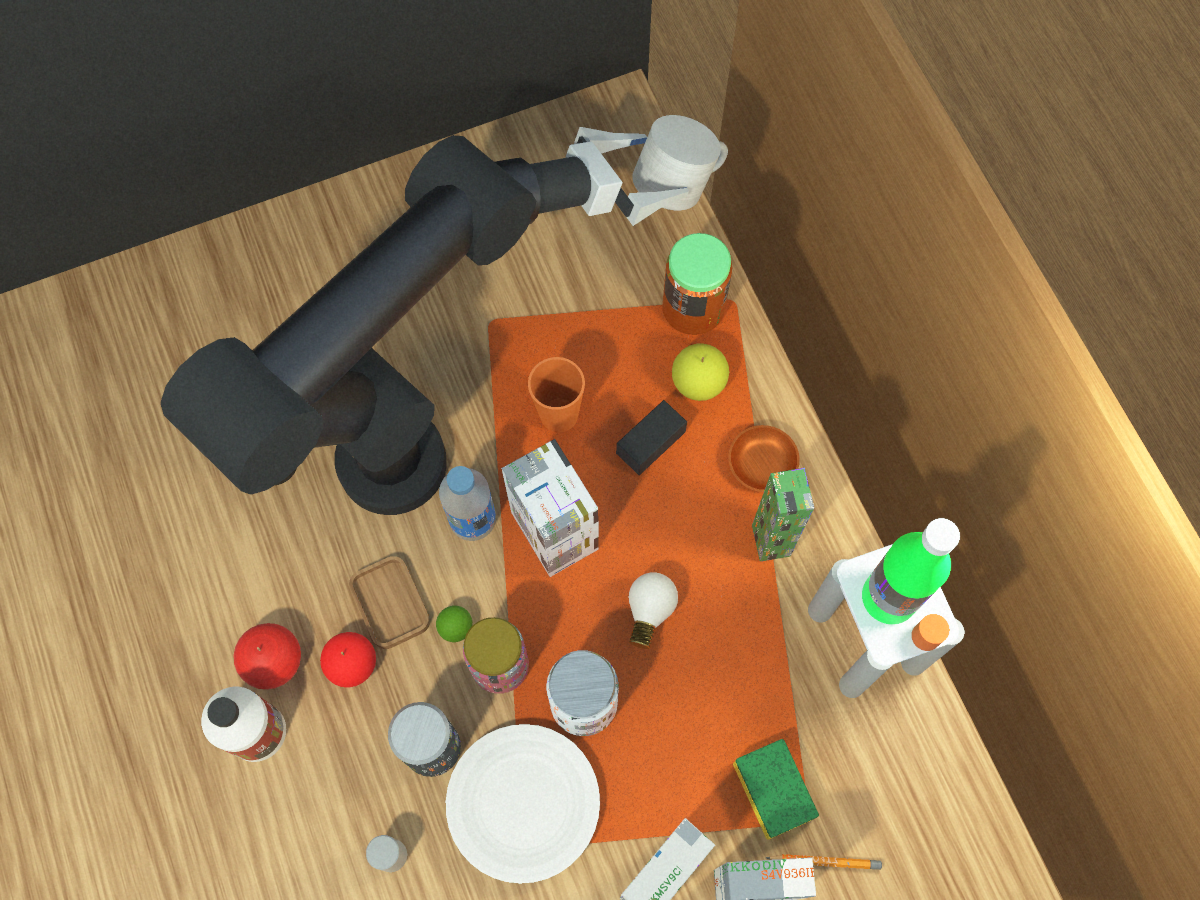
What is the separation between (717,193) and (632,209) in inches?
28.05

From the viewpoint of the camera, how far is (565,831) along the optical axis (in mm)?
1476

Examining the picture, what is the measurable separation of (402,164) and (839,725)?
92.5 centimetres

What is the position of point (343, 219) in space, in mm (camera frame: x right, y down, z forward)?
(-341, -306, 1755)

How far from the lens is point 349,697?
1.537m

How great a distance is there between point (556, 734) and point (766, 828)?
0.255m

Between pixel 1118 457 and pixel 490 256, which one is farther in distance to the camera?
pixel 490 256

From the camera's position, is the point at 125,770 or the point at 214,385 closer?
the point at 214,385

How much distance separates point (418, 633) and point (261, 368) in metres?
0.445

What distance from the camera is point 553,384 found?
162.5cm

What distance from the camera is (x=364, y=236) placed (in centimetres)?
174.6

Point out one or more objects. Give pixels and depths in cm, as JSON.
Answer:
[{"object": "box", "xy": [670, 865], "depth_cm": 130.6}]

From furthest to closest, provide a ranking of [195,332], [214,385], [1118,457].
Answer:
[195,332], [1118,457], [214,385]

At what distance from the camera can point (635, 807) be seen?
4.895 feet

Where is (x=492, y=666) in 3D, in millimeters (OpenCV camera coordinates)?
(-116, 234, 1431)

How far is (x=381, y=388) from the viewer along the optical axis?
1406 millimetres

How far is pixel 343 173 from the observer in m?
1.779

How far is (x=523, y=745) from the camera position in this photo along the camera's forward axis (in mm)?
1505
